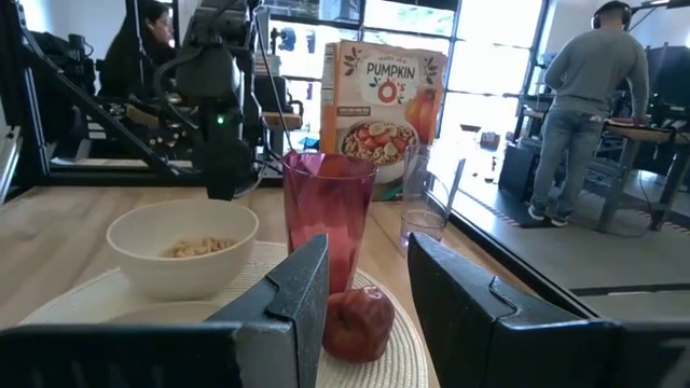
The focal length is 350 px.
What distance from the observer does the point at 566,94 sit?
6.830 feet

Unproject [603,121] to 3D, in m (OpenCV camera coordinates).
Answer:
(1.544, -0.427, 2.046)

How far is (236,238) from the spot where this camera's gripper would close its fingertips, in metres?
0.269

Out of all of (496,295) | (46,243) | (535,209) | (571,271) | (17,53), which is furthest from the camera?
(535,209)

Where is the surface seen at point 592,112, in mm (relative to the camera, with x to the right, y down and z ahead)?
(1468, -474, 2030)

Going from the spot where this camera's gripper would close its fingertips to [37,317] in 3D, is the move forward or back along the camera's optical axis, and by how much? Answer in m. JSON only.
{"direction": "forward", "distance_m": 0.140}

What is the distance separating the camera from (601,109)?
2.025m

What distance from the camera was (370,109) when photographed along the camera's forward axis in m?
0.536

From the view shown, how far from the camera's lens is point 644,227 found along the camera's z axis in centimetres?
232.6

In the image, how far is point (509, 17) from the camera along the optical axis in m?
3.436

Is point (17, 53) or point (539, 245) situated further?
point (539, 245)

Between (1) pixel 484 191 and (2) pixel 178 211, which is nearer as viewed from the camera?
(2) pixel 178 211

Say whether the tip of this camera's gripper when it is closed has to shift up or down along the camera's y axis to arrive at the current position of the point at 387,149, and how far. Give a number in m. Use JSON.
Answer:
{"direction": "up", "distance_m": 0.088}

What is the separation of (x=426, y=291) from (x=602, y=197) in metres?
3.354

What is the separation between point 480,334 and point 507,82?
160.43 inches

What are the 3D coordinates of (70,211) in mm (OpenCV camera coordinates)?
(-293, 20, 374)

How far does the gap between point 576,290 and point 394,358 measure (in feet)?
6.029

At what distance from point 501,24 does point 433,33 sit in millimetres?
691

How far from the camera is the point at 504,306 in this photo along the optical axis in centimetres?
6.2

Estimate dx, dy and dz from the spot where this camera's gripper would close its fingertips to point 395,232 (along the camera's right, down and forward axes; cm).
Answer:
(5.4, 2.9, 32.0)

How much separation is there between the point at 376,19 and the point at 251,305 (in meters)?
3.685

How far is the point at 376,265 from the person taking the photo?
355 mm

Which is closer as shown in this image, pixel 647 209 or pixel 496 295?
pixel 496 295

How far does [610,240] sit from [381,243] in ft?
7.813

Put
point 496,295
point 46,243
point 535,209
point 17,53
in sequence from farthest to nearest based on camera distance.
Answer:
point 535,209 > point 17,53 > point 46,243 > point 496,295

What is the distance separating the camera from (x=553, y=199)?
2.302 m

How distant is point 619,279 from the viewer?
177.9 centimetres
